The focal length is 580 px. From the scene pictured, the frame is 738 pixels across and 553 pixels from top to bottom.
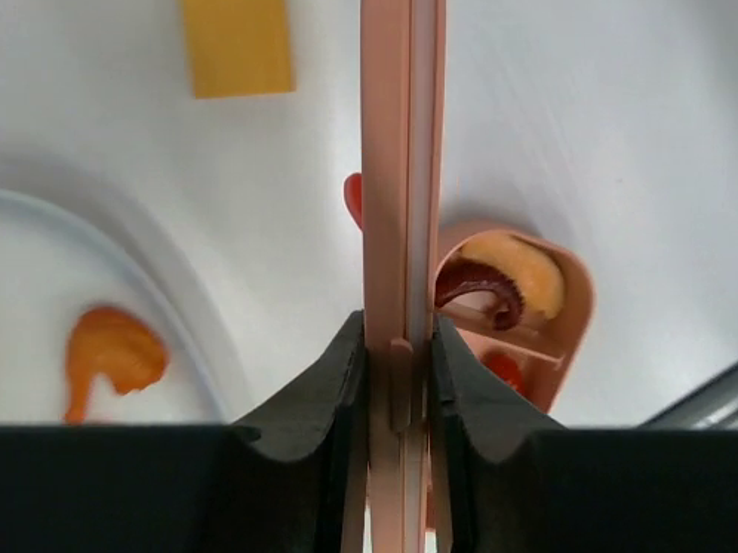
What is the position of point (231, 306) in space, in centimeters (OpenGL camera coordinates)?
(-7.9, -1.7, -34.4)

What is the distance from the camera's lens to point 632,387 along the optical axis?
1.301 ft

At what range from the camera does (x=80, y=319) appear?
31.6 cm

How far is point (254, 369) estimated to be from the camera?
14.02 inches

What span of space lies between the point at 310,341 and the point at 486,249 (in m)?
0.120

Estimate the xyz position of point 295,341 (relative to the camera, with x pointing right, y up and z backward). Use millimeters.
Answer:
(-44, -39, -354)

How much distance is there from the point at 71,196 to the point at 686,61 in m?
0.367

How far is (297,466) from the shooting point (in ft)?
0.171

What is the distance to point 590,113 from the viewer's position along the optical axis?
0.339 m

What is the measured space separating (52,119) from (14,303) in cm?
10.0

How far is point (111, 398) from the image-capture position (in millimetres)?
342

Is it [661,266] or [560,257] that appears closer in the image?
[560,257]

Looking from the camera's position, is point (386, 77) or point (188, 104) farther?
point (188, 104)

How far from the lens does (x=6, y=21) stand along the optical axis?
0.950 ft

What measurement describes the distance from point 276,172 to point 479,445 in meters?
0.279

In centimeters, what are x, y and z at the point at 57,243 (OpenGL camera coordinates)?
(-16.1, 1.7, -30.9)

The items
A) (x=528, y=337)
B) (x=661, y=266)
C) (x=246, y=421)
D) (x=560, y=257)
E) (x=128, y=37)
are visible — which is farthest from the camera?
(x=661, y=266)

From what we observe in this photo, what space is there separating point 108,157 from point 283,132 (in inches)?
3.65

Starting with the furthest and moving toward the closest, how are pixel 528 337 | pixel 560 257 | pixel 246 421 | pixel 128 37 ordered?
pixel 528 337 > pixel 560 257 > pixel 128 37 > pixel 246 421

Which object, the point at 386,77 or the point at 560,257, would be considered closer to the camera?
the point at 386,77

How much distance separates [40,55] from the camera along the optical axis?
0.296 metres

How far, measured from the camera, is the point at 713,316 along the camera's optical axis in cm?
39.1

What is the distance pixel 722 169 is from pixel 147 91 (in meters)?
0.355
